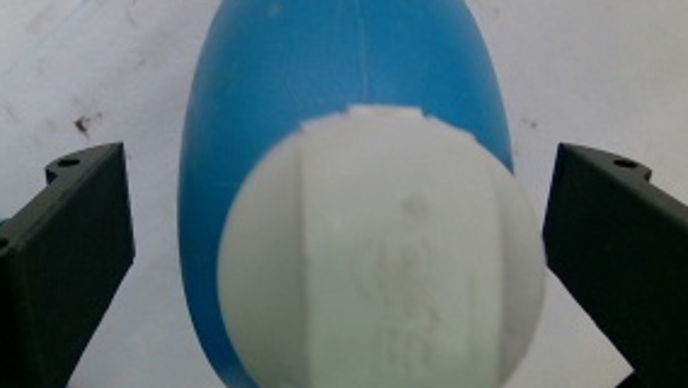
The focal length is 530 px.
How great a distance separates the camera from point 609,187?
9.4cm

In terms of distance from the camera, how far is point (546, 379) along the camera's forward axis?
0.262m

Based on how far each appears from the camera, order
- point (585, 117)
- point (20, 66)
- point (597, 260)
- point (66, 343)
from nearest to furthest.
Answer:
point (66, 343) < point (597, 260) < point (20, 66) < point (585, 117)

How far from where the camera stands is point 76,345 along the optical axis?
8.0cm

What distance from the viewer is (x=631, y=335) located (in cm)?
9.0

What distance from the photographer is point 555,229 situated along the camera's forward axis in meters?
0.117

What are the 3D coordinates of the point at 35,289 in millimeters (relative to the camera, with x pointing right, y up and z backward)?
(-42, -13, -68)

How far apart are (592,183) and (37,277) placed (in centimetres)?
9.2

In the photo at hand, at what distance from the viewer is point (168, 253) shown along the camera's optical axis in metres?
0.235

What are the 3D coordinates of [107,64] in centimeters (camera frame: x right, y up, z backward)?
(-10.6, 5.8, -22.4)

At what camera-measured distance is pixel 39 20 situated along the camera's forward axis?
21.8cm

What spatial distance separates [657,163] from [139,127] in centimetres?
23.8

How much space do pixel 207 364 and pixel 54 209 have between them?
18.6 centimetres

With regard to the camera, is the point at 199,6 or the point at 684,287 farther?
the point at 199,6

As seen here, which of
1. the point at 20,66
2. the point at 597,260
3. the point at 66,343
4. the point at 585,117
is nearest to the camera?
the point at 66,343

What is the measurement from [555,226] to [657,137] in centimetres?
17.2

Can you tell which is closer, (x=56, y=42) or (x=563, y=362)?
(x=56, y=42)

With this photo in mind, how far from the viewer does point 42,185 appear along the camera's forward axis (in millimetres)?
225

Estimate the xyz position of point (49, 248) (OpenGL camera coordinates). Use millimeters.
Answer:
(-42, -8, -72)

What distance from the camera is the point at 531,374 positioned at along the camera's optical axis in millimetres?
261

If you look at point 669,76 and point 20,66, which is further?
point 669,76

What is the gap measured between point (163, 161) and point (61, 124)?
49 mm

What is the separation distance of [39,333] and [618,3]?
263 mm
